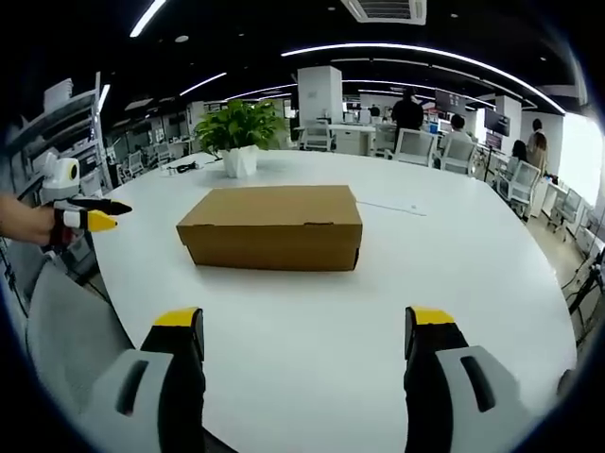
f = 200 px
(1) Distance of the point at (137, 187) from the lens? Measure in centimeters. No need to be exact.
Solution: 92 cm.
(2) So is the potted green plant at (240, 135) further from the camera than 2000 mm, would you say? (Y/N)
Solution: N.
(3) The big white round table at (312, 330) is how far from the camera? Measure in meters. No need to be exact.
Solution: 0.23 m.
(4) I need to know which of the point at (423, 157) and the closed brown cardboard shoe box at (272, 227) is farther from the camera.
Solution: The point at (423, 157).
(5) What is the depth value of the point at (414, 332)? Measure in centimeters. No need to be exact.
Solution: 7 cm.
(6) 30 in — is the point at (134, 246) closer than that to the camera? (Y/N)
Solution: Y.
